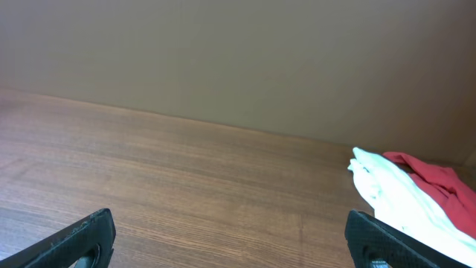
Operator: Relative to the gripper, how far over to the left or right is the white garment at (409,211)? [cm]
Robot: right by 26.7
Operator: How far ahead along the tool axis is the white garment from the TCP? [cm] Number only.
Robot: 21.7
